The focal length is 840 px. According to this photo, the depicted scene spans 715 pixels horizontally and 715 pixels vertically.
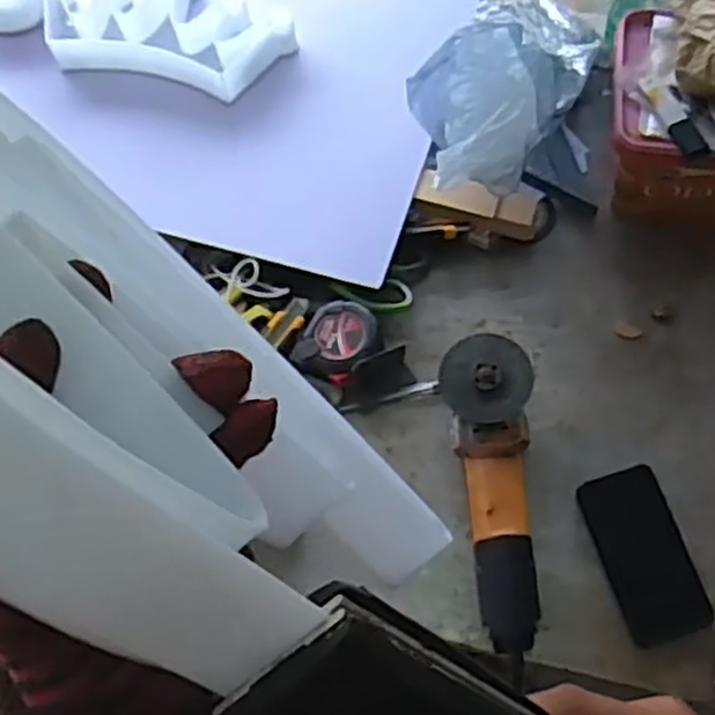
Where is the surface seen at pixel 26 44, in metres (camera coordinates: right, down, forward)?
(-0.356, -0.339, 1.035)

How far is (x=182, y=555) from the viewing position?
20.3 cm

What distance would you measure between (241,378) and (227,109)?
0.768 m

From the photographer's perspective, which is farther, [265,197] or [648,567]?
[265,197]

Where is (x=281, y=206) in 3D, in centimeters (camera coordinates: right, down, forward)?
(-7.6, -15.8, 94.5)

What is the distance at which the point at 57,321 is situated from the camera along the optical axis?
24.7 centimetres

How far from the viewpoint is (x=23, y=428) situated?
18.6cm

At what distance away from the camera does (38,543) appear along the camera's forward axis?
0.653 ft

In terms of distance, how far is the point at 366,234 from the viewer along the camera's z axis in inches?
35.71

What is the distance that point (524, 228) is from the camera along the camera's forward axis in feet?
2.988

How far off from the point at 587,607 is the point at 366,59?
636 mm

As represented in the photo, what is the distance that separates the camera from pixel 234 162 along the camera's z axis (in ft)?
3.167

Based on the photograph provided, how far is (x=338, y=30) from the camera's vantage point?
0.996m

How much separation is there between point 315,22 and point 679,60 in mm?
408

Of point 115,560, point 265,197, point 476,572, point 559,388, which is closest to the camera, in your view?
point 115,560

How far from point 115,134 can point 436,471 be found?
1.683 ft

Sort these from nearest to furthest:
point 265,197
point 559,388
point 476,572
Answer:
point 476,572, point 559,388, point 265,197

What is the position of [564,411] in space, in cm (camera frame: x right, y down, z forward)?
(21.4, 5.6, 84.8)

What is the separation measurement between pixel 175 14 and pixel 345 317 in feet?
1.365

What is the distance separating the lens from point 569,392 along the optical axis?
2.797 feet

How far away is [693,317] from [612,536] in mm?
261

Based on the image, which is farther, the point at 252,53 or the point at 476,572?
the point at 252,53

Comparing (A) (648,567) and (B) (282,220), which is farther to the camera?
(B) (282,220)
